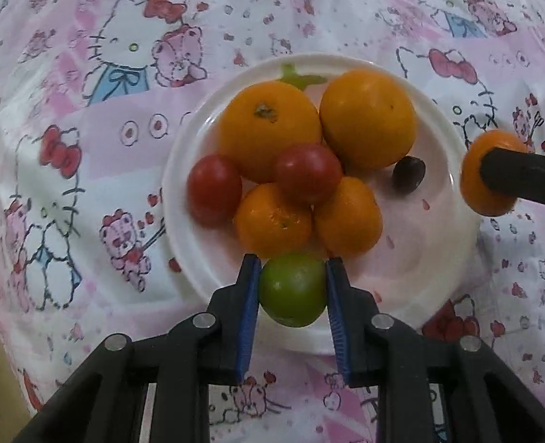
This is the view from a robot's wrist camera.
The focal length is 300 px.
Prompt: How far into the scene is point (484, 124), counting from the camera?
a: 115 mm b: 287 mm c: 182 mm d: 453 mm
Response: c

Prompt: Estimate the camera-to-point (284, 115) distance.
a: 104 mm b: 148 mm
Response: b

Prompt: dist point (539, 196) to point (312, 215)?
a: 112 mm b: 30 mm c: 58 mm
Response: a

